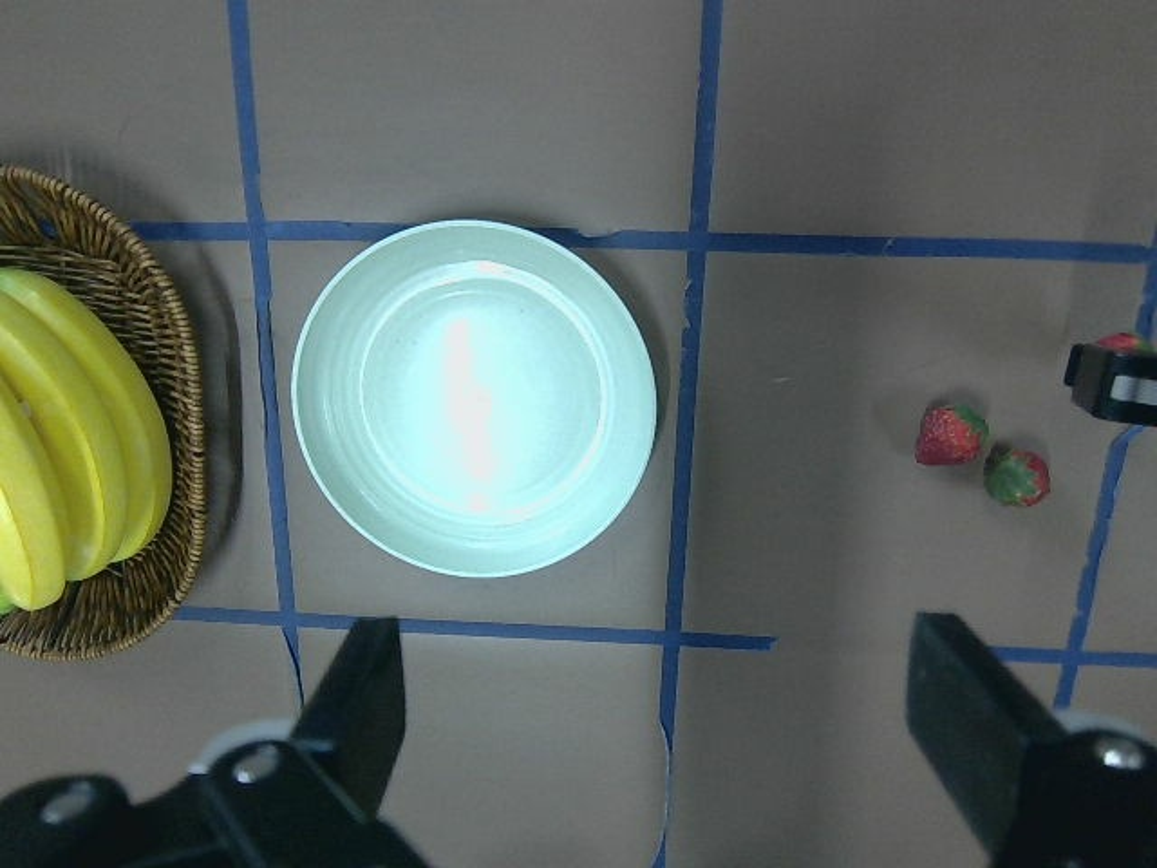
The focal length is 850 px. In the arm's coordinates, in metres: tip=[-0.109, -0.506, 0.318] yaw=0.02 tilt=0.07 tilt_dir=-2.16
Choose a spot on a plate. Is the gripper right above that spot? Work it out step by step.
Plate: pixel (476, 380)
Spot straight below the gripper: (648, 358)
Offset right in the image ≈ -0.095 m
Offset up in the image ≈ -0.014 m
Image right, in the arm's axes = (cos(yaw), sin(yaw)) = (cos(0.02), sin(0.02)) = (1.000, 0.020)
Image up, in the arm's axes = (-sin(yaw), cos(yaw)) = (-0.020, 1.000)
Move = offset right × image right + offset up × image up = -0.095 × (1.000, 0.020) + (-0.014) × (-0.020, 1.000) = (-0.095, -0.016) m
Target = tip + move = (-0.109, -0.506) + (-0.095, -0.016) = (-0.204, -0.522) m
Distance to move = √((-0.095)² + (-0.016)²) = 0.096 m
Lined up (within 0.02 m)? 0.096 ≥ 0.02, so no
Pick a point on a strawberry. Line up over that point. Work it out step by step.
Strawberry: pixel (953, 433)
Spot straight below the gripper: (648, 358)
Offset right in the image ≈ 0.158 m
Offset up in the image ≈ -0.039 m
Image right, in the arm's axes = (cos(yaw), sin(yaw)) = (cos(0.02), sin(0.02)) = (1.000, 0.020)
Image up, in the arm's axes = (-sin(yaw), cos(yaw)) = (-0.020, 1.000)
Move = offset right × image right + offset up × image up = 0.158 × (1.000, 0.020) + (-0.039) × (-0.020, 1.000) = (0.159, -0.036) m
Target = tip + move = (-0.109, -0.506) + (0.159, -0.036) = (0.050, -0.542) m
Distance to move = √(0.159² + (-0.036)²) = 0.163 m
Lined up before the move (within 0.02 m)? 0.163 ≥ 0.02, so no
